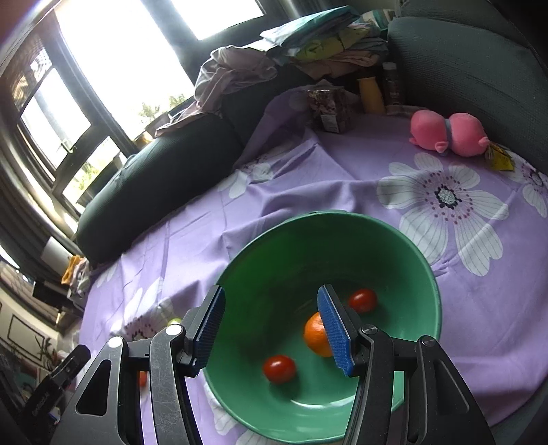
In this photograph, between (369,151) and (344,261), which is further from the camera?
(369,151)

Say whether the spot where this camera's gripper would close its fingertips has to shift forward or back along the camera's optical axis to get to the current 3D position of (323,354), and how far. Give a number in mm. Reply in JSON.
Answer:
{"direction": "forward", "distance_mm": 39}

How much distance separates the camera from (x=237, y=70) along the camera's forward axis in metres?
0.429

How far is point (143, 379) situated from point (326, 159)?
1.701ft

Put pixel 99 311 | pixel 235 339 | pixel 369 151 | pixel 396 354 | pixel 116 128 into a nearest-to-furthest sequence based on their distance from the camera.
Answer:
pixel 396 354
pixel 235 339
pixel 369 151
pixel 99 311
pixel 116 128

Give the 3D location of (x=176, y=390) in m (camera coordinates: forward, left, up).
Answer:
(0.045, 0.029, -0.046)

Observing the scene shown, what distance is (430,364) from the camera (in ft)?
0.165

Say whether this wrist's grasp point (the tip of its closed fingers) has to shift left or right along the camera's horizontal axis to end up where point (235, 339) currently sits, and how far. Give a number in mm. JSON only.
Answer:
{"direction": "left", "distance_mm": 42}

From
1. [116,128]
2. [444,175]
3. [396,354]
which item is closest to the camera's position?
[396,354]

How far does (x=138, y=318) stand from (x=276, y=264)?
280 mm

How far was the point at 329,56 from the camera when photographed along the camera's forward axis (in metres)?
0.406

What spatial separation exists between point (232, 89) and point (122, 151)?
2.947 feet

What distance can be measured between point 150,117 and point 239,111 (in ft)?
3.003

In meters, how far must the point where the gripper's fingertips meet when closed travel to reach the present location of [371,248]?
0.114

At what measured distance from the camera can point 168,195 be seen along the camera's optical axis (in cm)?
56.8

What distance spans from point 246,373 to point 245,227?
22.7 centimetres

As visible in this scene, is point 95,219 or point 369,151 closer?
point 369,151

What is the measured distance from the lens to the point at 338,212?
0.651ft

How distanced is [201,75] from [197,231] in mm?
491

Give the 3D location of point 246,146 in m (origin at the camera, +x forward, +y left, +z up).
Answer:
(0.553, 0.076, 0.247)

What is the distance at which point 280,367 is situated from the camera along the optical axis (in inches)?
6.81

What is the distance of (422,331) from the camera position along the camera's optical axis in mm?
115

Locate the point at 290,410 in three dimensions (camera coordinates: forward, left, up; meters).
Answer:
(0.146, -0.016, -0.162)

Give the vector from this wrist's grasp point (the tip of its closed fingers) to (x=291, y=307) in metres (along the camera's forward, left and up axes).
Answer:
(0.107, -0.020, -0.048)

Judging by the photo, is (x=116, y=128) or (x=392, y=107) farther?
(x=116, y=128)

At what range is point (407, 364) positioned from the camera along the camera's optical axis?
60mm

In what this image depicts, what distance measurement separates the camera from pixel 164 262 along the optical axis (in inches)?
16.03
